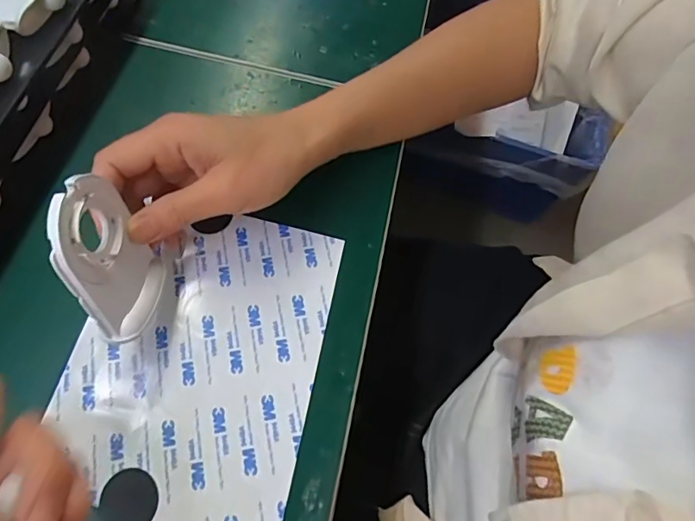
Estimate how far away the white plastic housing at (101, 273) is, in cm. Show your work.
Edges: (58, 193), (150, 326)
Actual size ≈ 8.0 cm
Size in pixels = √((150 − 58)² + (326 − 193)²) = 162 px
Focal length ≈ 500 px
Depth = focal length × actual size ÷ size in pixels = 500 × 8.0 ÷ 162 = 24.7 cm
